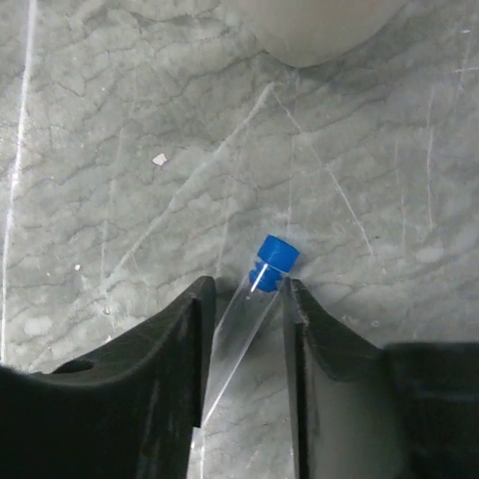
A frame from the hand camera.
Input: How far from the camera would you say the blue cap is, in mm? Tell me briefly.
Output: The camera is 148 mm from the blue cap.
Input: Tell me the width of the blue cap in the real world. Answer in mm. Tell me briefly.
Output: About 11 mm.
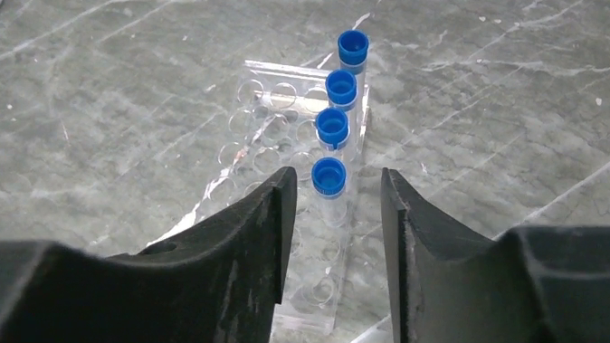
Input: How far from the camera would you say the blue cap at (328, 172) is, in mm? Tell me briefly.
Output: The camera is 148 mm from the blue cap at (328, 172).
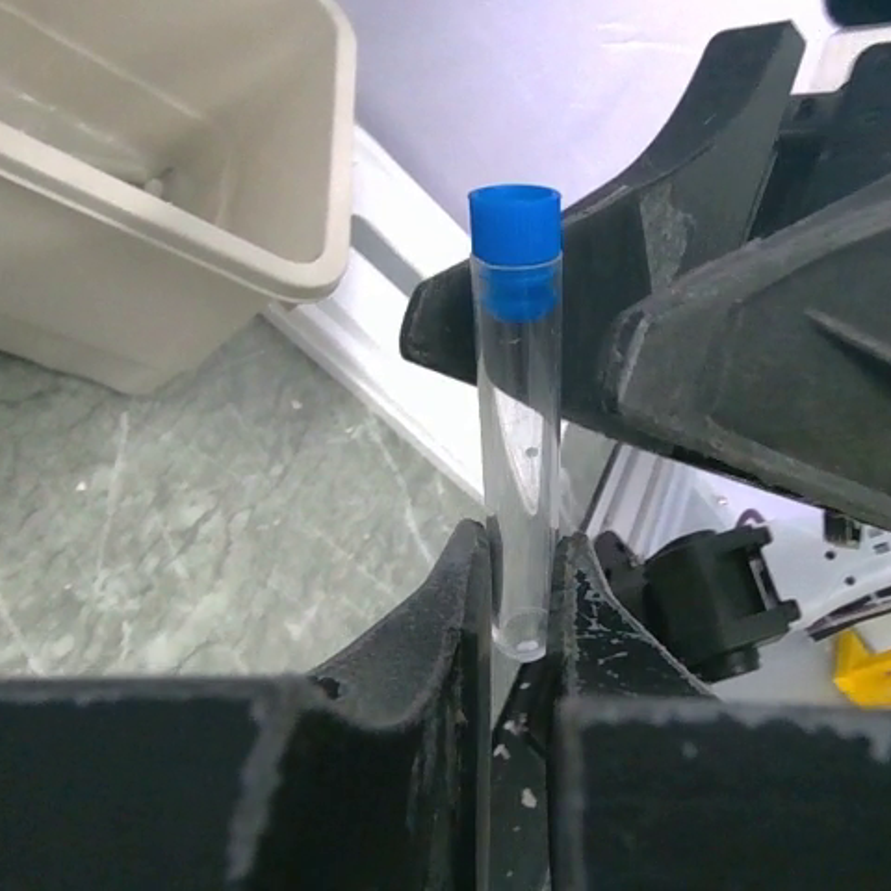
Input: How far from the camera would you say the cream plastic tub is, in mm? Tell me briefly.
Output: The camera is 264 mm from the cream plastic tub.
